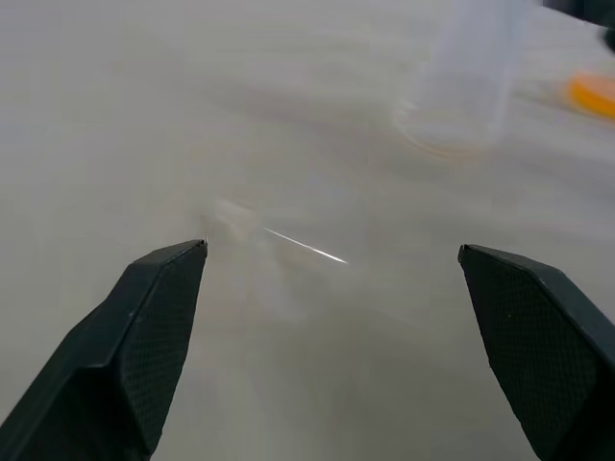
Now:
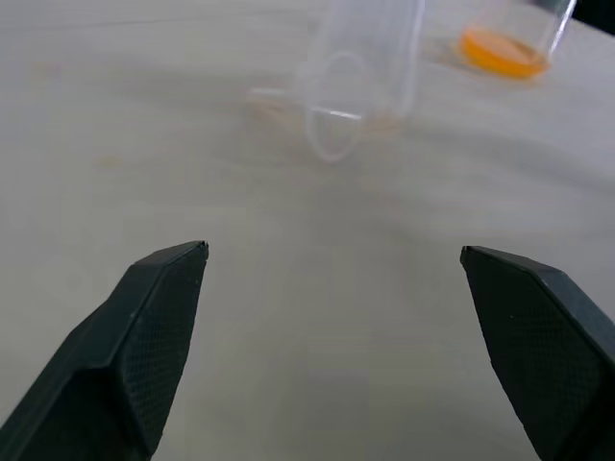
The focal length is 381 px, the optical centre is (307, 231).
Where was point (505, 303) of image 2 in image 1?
on the gripper
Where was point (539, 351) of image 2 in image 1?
on the gripper
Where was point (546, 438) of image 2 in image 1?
on the gripper
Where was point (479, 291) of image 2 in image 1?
on the gripper
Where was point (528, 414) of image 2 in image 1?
on the gripper
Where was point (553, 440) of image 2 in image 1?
on the gripper
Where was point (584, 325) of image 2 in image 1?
on the gripper
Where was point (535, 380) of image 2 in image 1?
on the gripper
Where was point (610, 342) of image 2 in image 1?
on the gripper
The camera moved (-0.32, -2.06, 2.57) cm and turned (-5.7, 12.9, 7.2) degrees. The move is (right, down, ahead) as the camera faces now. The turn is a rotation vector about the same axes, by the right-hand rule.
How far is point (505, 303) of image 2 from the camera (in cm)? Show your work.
Same point in image 1: it moves with the camera, so can't triangulate
Depth by eye ≈ 8.1 cm
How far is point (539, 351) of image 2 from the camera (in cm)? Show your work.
Same point in image 1: it moves with the camera, so can't triangulate
Depth by eye ≈ 6.9 cm
